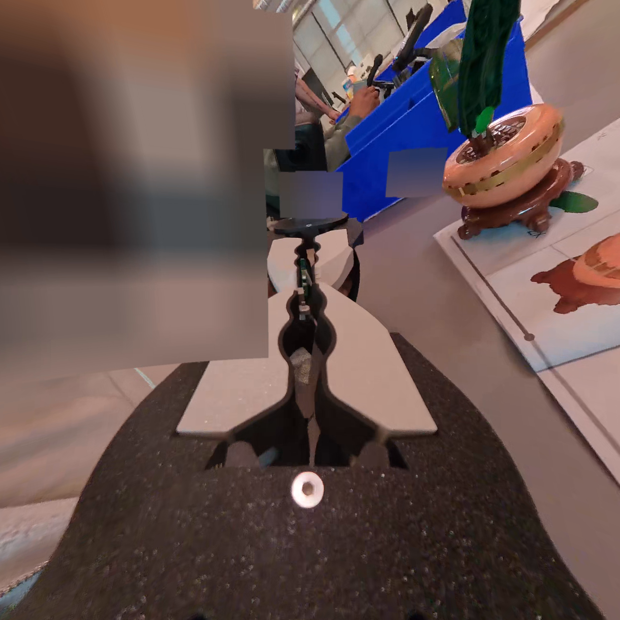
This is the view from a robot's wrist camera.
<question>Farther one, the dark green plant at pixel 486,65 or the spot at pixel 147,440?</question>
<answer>the dark green plant at pixel 486,65</answer>
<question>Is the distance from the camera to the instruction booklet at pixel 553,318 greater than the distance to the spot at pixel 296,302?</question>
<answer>yep</answer>
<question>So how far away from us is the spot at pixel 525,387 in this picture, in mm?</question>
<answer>150 millimetres</answer>
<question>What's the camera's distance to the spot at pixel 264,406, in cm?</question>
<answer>6.8 centimetres</answer>
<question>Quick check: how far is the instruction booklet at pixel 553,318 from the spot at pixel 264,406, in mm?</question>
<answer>174 millimetres</answer>
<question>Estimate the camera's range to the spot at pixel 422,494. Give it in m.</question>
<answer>0.049 metres</answer>
